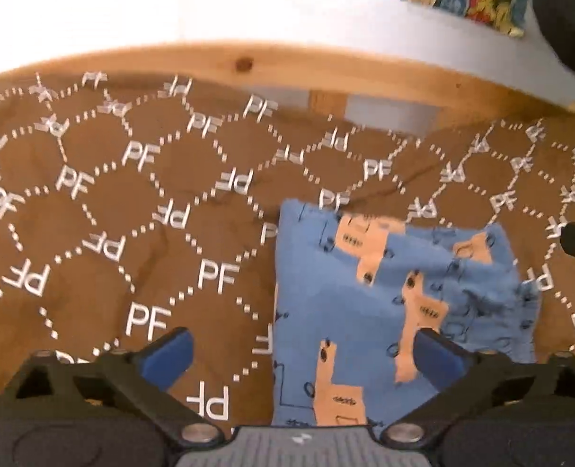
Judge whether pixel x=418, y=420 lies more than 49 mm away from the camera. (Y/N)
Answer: Y.
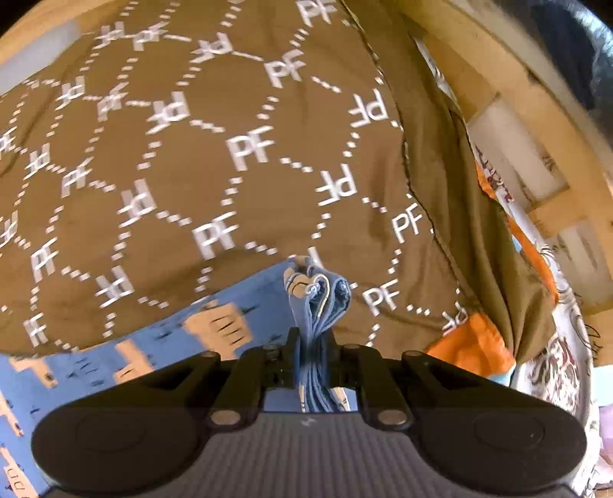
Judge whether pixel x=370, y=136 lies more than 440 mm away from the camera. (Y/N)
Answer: N.
